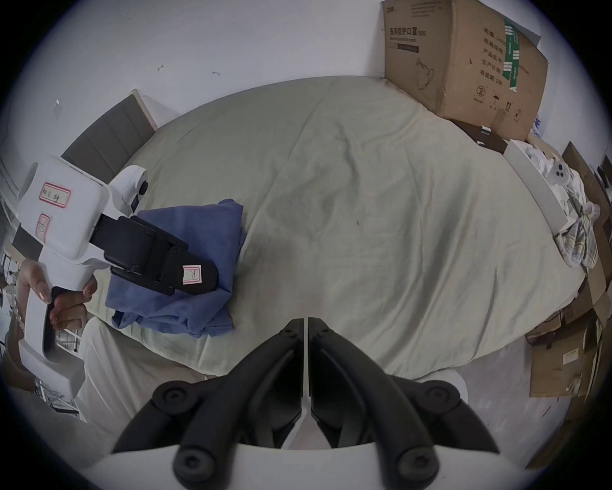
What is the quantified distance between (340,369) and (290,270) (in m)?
0.151

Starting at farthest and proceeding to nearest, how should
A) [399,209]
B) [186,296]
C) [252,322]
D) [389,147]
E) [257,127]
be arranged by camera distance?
1. [257,127]
2. [389,147]
3. [399,209]
4. [252,322]
5. [186,296]

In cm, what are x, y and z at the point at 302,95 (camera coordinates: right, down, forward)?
(-1.1, -54.0, 52.9)

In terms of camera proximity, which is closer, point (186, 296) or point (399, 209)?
point (186, 296)

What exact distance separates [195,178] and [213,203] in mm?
122

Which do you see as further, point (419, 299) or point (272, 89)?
point (272, 89)

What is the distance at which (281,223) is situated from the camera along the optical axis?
24.1cm

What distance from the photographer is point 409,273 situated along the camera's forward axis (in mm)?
185

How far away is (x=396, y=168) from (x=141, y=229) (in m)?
0.342

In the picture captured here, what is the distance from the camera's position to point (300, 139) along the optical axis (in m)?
0.345

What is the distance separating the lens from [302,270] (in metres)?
0.206

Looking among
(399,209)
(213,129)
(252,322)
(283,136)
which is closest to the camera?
(252,322)

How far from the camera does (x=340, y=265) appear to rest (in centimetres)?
20.3

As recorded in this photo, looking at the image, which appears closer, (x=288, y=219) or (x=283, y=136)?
(x=288, y=219)

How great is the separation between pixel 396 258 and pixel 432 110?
0.594 m

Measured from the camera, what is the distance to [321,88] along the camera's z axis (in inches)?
22.17

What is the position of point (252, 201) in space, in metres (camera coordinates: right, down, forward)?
(-0.080, -0.066, 0.269)

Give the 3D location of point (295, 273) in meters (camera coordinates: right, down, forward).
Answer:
(-0.012, 0.032, 0.206)

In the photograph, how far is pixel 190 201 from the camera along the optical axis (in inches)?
11.67

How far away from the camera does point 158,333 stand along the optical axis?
182 millimetres

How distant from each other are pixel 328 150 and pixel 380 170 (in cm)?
10.3

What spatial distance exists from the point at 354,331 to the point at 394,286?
64 mm

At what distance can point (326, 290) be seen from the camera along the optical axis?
191mm
